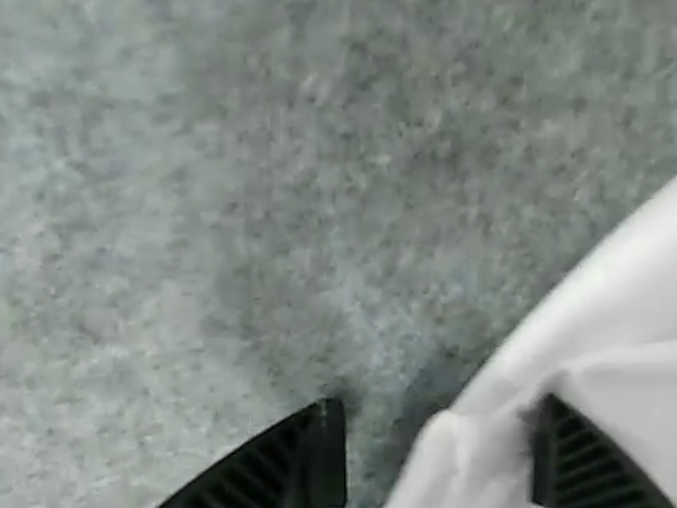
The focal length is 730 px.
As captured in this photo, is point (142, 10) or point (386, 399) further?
point (386, 399)

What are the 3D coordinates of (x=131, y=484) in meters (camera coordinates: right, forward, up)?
(-0.036, 0.130, -0.041)

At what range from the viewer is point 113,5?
100mm

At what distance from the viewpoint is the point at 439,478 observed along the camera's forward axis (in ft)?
0.382

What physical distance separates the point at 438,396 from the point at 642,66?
58 mm

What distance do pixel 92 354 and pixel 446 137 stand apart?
0.066 metres

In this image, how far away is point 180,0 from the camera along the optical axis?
0.327 feet

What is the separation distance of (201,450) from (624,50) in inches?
3.62

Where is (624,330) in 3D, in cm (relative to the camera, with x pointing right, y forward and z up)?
(4.3, 10.8, -1.1)

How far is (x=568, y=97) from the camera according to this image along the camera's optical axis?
0.333 feet

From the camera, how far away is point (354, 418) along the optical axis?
4.81 inches

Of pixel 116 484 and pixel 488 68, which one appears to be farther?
pixel 116 484

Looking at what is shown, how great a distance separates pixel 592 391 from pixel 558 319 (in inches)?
0.53

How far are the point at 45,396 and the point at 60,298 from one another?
0.062 ft

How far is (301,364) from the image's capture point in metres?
0.119

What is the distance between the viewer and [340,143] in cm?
10.5

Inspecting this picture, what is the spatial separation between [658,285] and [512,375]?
0.025m

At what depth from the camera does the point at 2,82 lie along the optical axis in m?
0.105

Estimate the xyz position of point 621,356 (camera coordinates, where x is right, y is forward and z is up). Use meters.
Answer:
(0.043, 0.109, -0.016)

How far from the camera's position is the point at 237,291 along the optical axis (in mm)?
115

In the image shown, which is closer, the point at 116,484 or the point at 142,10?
the point at 142,10
